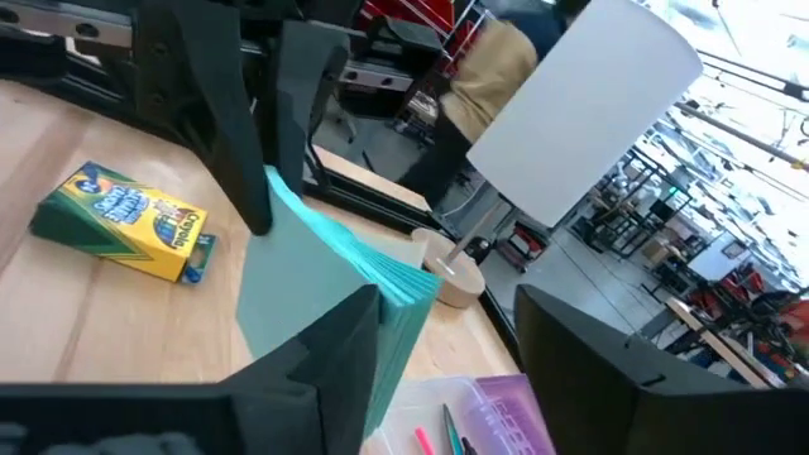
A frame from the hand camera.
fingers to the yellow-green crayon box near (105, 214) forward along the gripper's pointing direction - 7.2 in
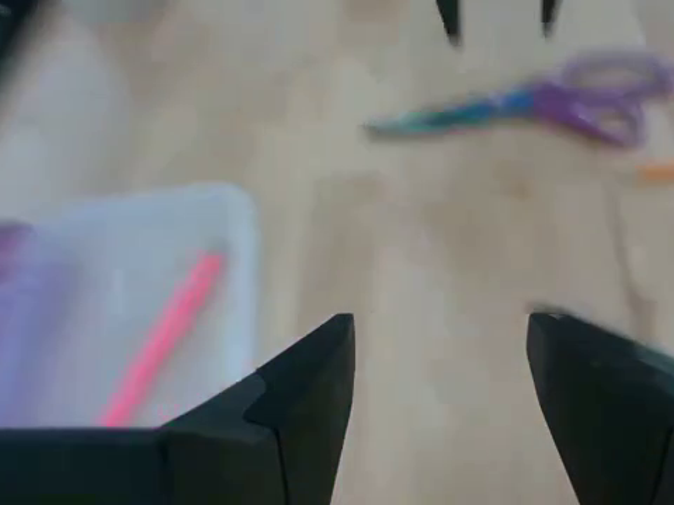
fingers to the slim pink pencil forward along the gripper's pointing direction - 5.4 in
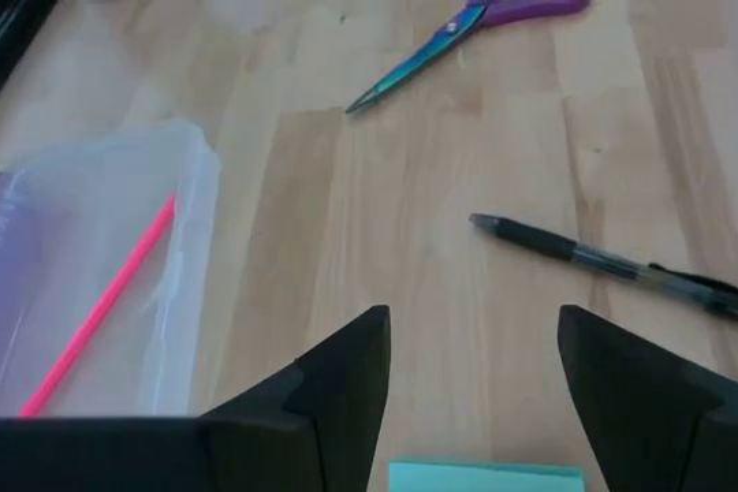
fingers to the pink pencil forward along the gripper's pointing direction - 6.5 in
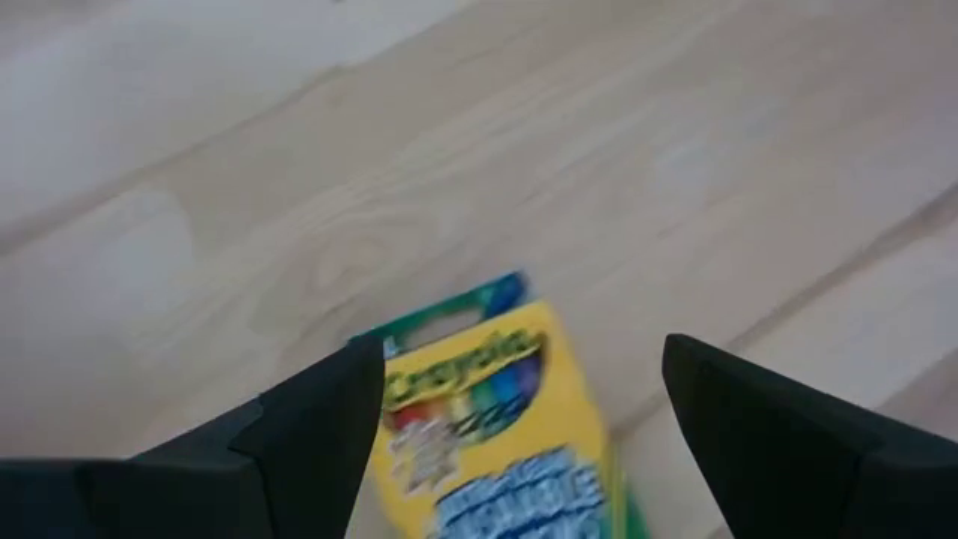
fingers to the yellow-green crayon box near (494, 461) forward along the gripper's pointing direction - 0.9 in
